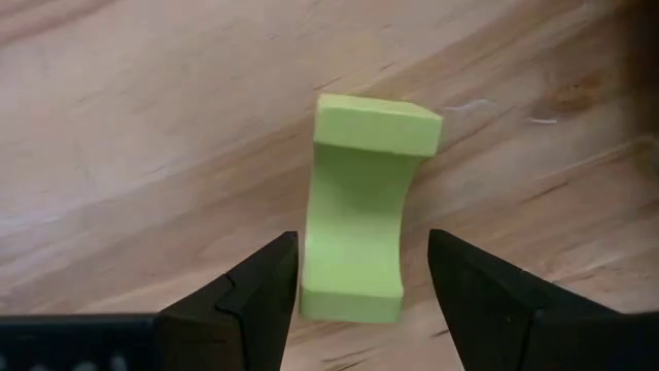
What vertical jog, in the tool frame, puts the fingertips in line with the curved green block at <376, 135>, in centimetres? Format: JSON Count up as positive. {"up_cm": 3.9}
